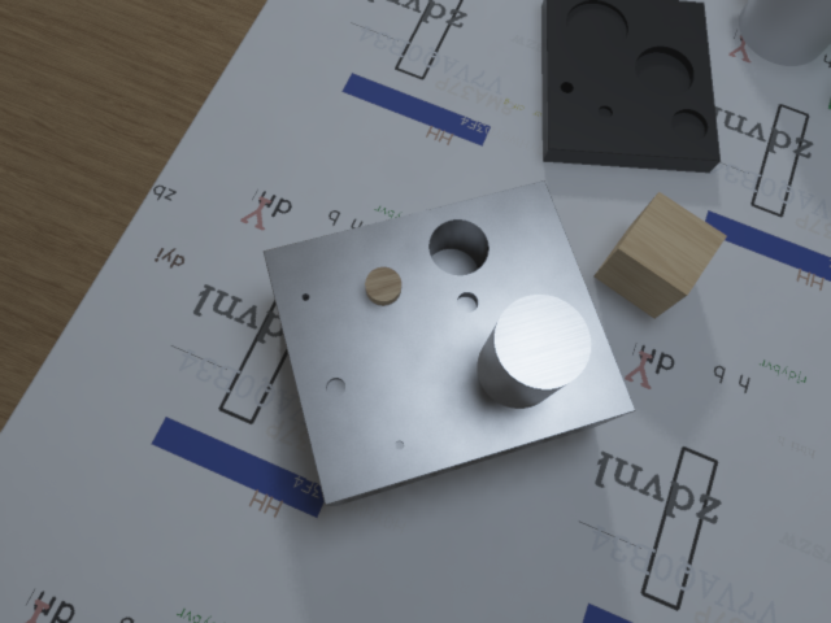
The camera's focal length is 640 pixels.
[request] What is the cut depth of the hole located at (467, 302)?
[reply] About 0.4 inches.
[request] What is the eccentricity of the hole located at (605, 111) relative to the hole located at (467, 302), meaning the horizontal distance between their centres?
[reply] About 7.9 inches.
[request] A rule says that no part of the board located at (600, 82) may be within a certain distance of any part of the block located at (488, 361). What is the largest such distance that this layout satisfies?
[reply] About 2.3 inches.
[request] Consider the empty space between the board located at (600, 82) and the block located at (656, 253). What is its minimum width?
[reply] About 1.8 inches.
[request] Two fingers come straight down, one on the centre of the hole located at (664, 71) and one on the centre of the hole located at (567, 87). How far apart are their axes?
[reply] About 3.1 inches.
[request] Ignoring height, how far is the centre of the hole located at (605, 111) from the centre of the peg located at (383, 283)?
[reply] About 8.9 inches.
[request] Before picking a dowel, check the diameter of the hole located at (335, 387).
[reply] About 0.4 inches.
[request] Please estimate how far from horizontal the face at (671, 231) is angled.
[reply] About 0 deg.
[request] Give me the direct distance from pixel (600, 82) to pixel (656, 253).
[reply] About 6.1 inches.
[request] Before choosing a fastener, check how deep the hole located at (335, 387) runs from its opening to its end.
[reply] About 0.2 inches.
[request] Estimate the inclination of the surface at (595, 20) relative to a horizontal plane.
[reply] About 0 deg.
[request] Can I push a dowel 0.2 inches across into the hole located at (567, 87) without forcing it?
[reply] Yes.
